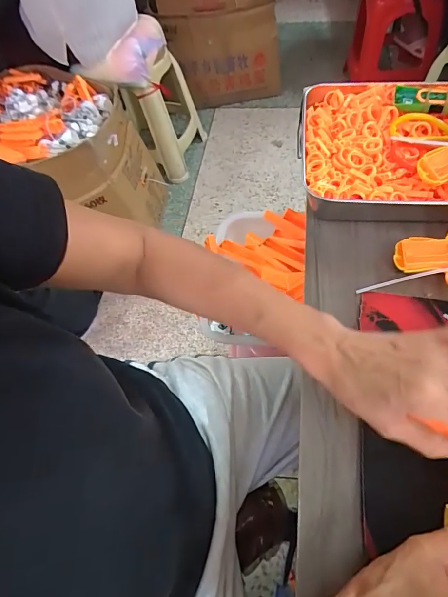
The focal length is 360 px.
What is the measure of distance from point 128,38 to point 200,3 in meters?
0.390

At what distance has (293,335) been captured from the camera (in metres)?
0.285

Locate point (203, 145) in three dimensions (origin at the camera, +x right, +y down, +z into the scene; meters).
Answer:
(-0.076, -0.679, 1.601)

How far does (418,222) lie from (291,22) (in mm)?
2244

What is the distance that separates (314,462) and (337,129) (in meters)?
0.409

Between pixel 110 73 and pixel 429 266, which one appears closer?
pixel 429 266

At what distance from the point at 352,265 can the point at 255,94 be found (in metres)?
1.570

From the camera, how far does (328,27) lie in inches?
79.30

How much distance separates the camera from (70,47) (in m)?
1.152

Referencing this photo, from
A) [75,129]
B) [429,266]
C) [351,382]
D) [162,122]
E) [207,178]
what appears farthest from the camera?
[207,178]

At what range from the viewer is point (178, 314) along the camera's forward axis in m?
1.221

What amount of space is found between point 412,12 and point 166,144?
1139 mm

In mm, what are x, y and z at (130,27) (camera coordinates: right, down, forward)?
(-293, -888, 1200)

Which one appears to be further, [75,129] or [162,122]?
[162,122]

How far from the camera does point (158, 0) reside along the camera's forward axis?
1384 millimetres

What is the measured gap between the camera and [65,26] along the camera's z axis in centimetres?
111.2

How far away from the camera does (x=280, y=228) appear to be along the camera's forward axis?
72.7cm

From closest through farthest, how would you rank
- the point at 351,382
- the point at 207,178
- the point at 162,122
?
the point at 351,382, the point at 162,122, the point at 207,178

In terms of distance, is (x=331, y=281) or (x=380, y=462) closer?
(x=380, y=462)

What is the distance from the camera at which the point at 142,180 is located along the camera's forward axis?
1.296 metres

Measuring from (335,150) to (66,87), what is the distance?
115.1cm

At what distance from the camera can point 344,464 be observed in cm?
32.4

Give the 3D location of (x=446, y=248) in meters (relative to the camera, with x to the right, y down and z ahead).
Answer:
(0.252, -0.056, 0.376)
